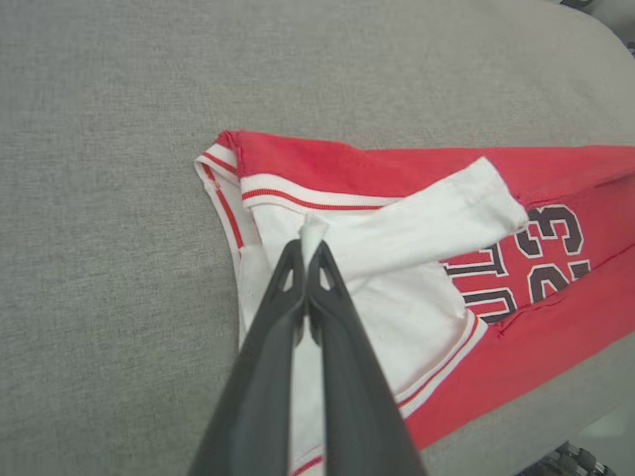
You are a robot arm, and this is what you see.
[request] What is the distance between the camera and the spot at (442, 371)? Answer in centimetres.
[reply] 19.9
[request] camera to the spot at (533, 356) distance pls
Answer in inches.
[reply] 9.2
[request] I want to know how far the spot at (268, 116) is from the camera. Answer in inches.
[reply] 8.0
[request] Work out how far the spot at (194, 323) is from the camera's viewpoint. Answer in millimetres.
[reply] 158
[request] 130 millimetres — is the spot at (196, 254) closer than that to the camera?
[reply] No.
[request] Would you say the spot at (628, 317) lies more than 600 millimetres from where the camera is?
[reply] No.
